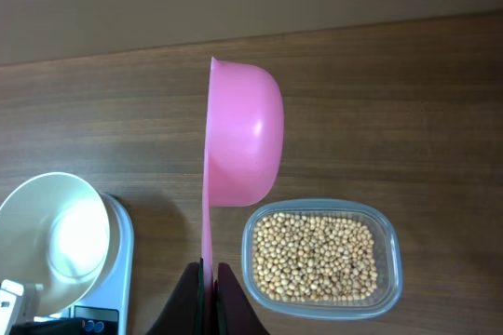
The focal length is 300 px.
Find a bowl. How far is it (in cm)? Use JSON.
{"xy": [364, 308], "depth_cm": 30.2}
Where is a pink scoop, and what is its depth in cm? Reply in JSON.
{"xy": [244, 117], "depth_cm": 9.8}
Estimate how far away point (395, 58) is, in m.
0.442
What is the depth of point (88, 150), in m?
0.501
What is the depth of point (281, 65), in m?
0.475
